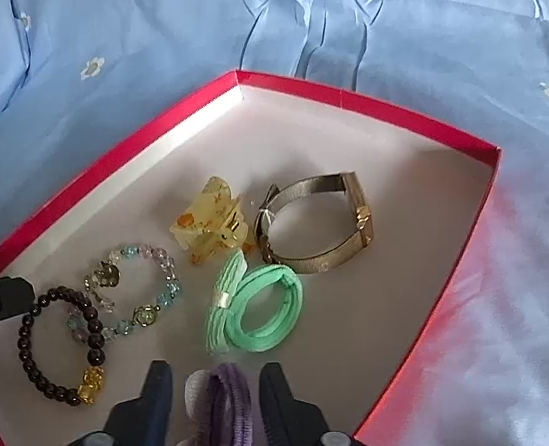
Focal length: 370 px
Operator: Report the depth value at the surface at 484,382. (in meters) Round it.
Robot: Approximately 0.12 m.
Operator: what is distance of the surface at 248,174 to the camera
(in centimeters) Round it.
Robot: Around 23 cm.
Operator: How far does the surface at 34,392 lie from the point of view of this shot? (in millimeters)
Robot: It's 139 mm away.
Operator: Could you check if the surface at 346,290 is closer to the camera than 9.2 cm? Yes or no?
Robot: No
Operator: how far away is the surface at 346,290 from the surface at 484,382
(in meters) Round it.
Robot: I'd say 0.07 m.
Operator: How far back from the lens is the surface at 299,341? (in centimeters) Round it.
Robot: 15 cm.
